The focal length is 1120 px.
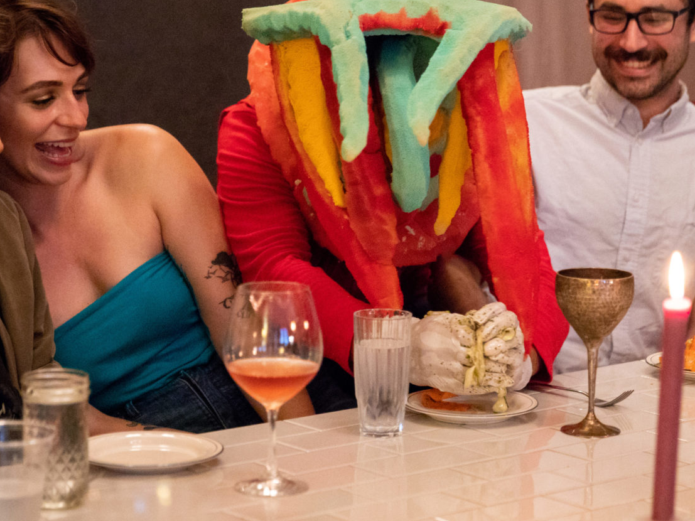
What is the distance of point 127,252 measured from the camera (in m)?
2.30

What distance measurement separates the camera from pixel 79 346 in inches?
88.7

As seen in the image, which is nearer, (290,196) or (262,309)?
(262,309)

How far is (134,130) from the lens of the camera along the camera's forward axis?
241cm

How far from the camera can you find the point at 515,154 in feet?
6.43

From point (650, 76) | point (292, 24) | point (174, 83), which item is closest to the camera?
point (292, 24)

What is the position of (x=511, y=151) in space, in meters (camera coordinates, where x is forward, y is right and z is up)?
(1.95, 0.29, 0.19)

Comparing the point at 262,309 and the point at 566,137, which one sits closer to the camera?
the point at 262,309

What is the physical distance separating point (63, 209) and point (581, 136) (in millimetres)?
1340

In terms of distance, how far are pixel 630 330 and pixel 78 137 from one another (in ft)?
4.61

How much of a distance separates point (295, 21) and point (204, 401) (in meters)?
0.81

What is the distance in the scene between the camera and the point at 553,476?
4.60ft

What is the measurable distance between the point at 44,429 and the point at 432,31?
100cm

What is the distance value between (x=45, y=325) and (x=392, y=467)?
0.87 metres

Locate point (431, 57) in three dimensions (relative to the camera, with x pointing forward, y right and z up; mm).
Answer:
(1908, 144, 348)

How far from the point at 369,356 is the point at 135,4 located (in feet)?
7.10

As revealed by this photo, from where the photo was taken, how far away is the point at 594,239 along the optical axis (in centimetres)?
283

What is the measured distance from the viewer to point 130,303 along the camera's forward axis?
2.25 m

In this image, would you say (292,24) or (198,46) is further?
(198,46)

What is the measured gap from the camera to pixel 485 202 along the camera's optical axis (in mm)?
1978

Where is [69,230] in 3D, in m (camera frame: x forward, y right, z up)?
(2.31, -0.56, 0.06)

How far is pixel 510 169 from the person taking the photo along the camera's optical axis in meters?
1.95

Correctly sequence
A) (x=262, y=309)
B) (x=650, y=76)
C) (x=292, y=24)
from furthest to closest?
(x=650, y=76), (x=292, y=24), (x=262, y=309)
